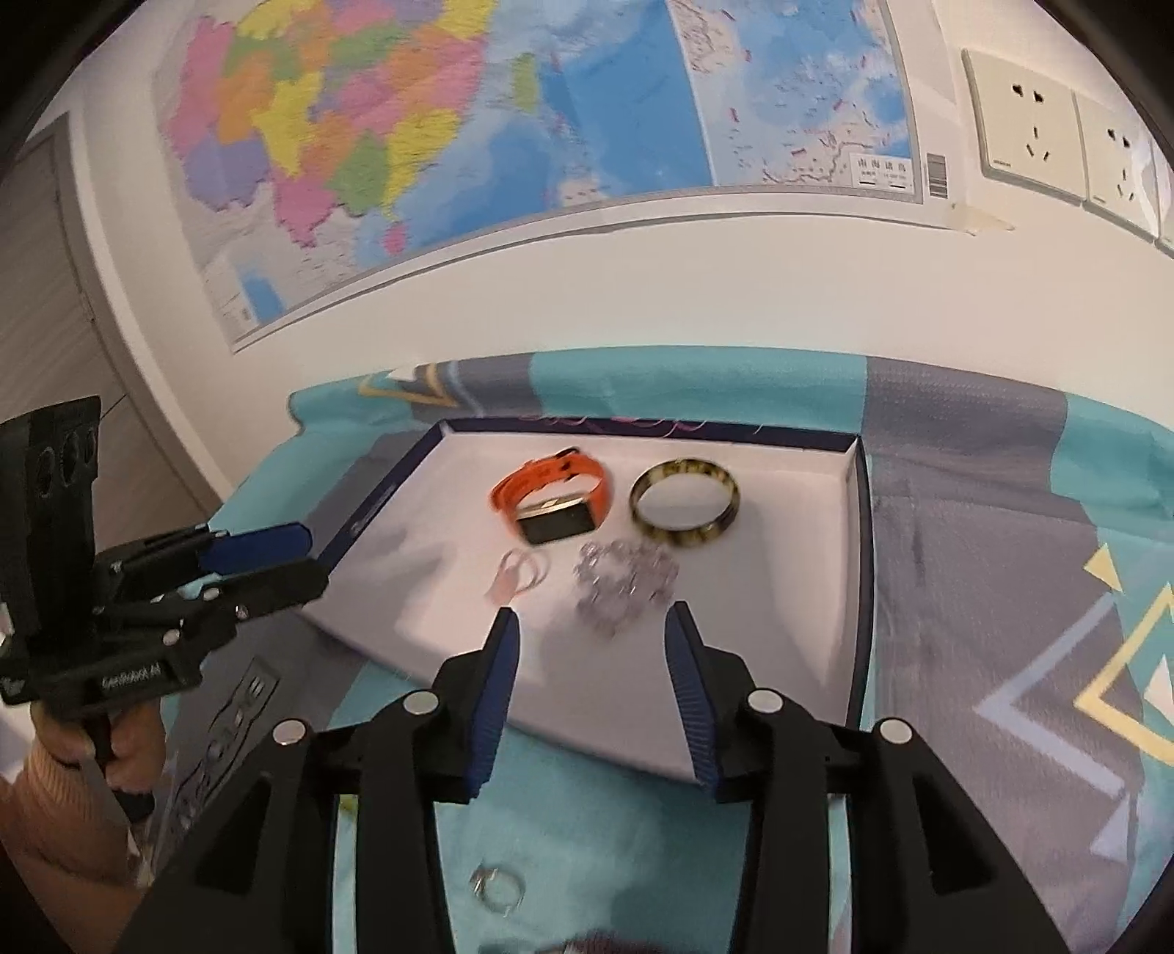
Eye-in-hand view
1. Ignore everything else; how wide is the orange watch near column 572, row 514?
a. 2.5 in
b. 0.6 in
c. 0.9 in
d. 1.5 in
a
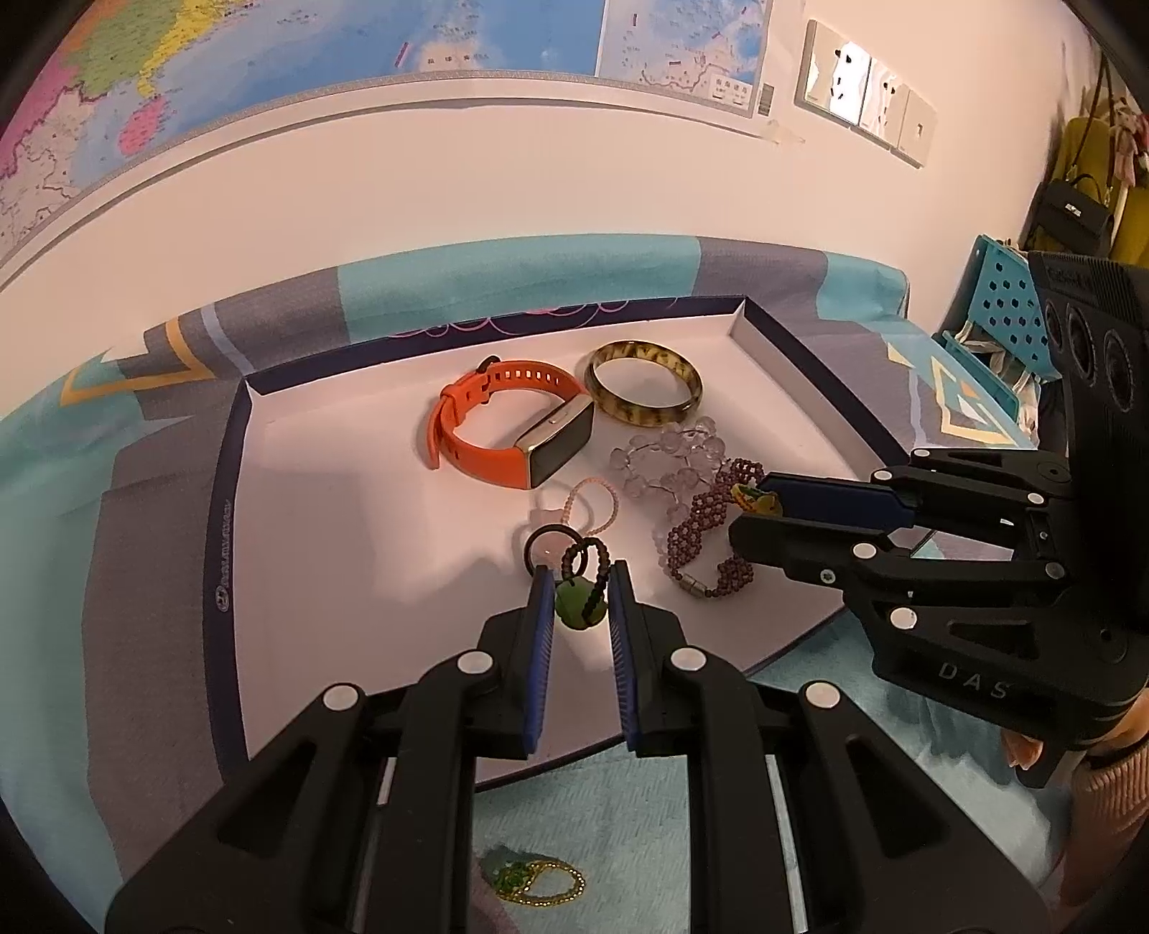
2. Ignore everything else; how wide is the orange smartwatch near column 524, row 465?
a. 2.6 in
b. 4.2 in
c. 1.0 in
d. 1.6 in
a
